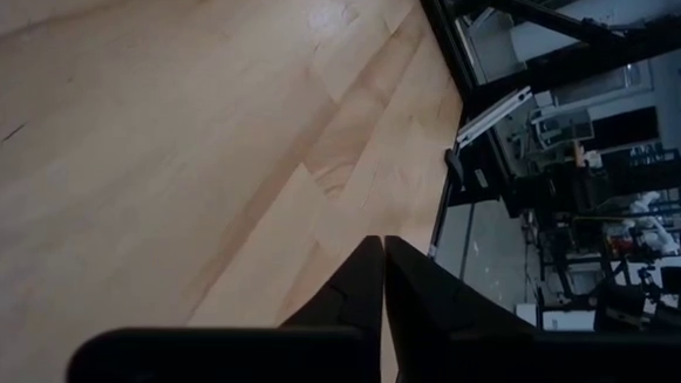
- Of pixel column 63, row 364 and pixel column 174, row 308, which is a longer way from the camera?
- Pixel column 174, row 308
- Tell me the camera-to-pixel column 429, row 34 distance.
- 0.595 meters
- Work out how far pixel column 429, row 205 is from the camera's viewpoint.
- 0.475 meters
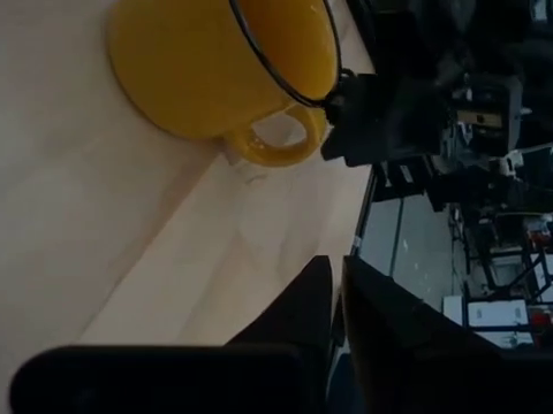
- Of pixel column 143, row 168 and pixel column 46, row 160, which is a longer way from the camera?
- Pixel column 143, row 168
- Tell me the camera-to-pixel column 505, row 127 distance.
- 0.239 meters
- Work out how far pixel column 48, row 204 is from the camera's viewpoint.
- 0.182 meters
